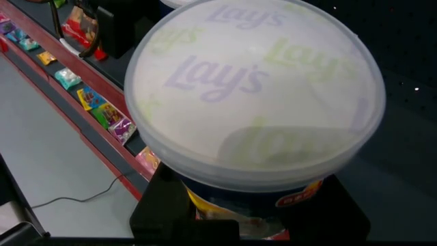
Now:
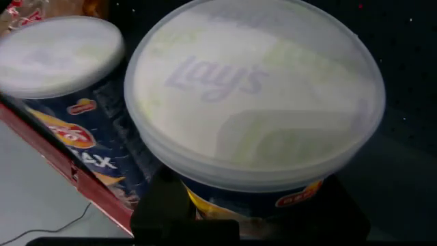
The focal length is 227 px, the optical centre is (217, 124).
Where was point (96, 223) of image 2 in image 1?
[120, 198]
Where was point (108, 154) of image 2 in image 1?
hidden
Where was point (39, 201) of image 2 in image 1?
[70, 173]
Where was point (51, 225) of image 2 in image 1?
[80, 195]
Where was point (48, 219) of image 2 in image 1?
[77, 189]
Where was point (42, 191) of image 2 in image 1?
[74, 164]
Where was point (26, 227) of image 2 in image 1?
[58, 194]
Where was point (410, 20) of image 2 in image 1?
out of view
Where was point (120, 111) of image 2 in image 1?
hidden
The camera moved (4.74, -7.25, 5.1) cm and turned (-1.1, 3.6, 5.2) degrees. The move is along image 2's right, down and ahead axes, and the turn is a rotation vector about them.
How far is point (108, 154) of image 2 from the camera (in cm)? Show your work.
Match in image 1: hidden, so can't triangulate
Depth: about 14.9 cm
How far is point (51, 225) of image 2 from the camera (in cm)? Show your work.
Match in image 1: (80, 195)
Lens distortion: small
Without the rotation = (80, 195) rotated by (1.1, -3.6, -5.2) degrees = (68, 206)
Disparity in y = 206 - 225 = -19 px
Pixels from centre = 206 - 124 = 82 px
Depth = (focal length * move down - pixels from centre * move ahead) / disparity = (227 * (-7.25) - 82 * 5.1) / (-19) = (-1645.75 - 418.2) / (-19) = -2063.95 / (-19) = 108.6 cm
